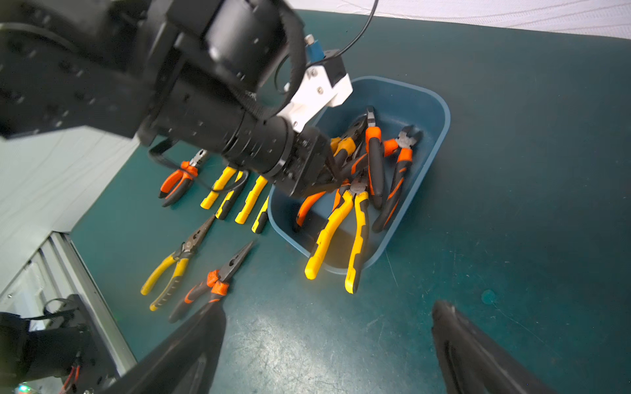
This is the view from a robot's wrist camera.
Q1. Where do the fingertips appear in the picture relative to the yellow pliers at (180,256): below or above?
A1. below

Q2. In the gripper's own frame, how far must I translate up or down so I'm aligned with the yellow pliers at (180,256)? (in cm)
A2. 17.0 down

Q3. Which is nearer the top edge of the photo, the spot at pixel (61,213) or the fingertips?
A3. the spot at pixel (61,213)

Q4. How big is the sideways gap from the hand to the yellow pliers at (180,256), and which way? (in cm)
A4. 24.1 to the left

